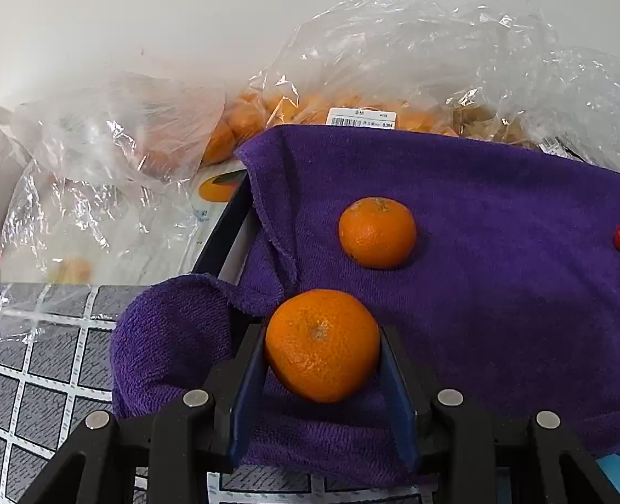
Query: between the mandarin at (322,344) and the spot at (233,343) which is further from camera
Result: The spot at (233,343) is deeper.
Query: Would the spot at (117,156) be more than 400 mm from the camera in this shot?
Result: Nope
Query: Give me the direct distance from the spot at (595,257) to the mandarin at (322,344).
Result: That's roughly 207 mm.
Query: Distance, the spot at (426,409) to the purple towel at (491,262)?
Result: Looks like 133 mm.
